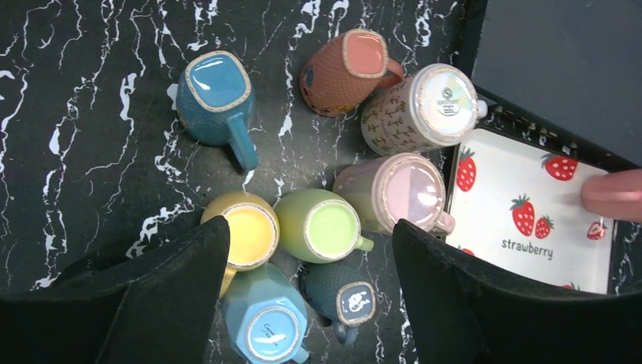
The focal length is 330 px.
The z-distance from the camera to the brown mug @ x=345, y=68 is 0.320 m.
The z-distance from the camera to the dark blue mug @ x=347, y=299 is 0.323 m.
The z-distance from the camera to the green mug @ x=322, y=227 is 0.304 m.
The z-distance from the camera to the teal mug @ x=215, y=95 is 0.277 m.
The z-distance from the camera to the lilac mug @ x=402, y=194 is 0.315 m.
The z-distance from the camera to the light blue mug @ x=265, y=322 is 0.279 m.
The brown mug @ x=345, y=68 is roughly 0.071 m across.
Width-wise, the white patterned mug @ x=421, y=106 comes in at 0.078 m.
